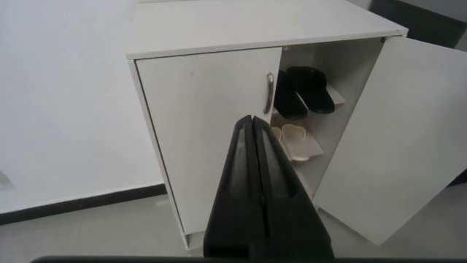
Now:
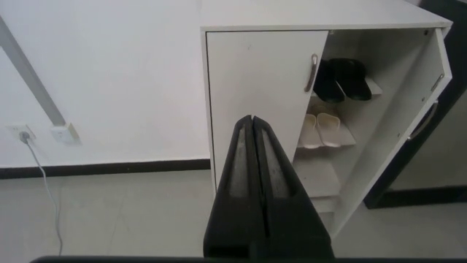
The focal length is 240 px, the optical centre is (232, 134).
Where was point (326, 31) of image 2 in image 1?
[280, 48]
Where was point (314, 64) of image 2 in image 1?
[270, 82]
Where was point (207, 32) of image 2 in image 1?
[136, 60]
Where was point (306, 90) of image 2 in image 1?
[265, 112]
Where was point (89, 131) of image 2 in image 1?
[22, 172]
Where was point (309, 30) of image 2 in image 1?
[260, 47]
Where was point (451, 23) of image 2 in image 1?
[407, 30]
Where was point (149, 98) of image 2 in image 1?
[91, 127]
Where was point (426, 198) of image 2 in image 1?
hidden
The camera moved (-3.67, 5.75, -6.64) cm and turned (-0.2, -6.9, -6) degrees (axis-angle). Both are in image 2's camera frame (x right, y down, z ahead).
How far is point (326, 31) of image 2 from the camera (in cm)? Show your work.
Match in image 1: (280, 48)
Lens distortion: small
Corrected for the turn = (280, 48) rotated by (0.2, 6.9, 6) degrees = (320, 51)
Parallax in y = 51 − 31 = 20 px
Pixels from centre = 51 − 134 = -83 px
Depth = (focal length × move down − pixels from centre × move ahead) ÷ parallax = (240 × 5.75 − (-83) × (-6.64)) ÷ 20 = (1380 − 551.12) ÷ 20 = 828.88 ÷ 20 = 41.4 cm
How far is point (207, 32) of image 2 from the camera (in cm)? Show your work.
Match in image 1: (136, 60)
Lens distortion: small
Corrected for the turn = (136, 60) rotated by (0.2, 6.9, 6) degrees = (176, 54)
Parallax in x = 176 − 207 = -31 px
Pixels from centre = 176 − 232 = -56 px
Depth = (focal length × move right − pixels from centre × move ahead) ÷ parallax = (240 × (-3.67) − (-56) × (-6.64)) ÷ (-31) = (-880.8 − 371.84) ÷ (-31) = -1252.64 ÷ (-31) = 40.4 cm
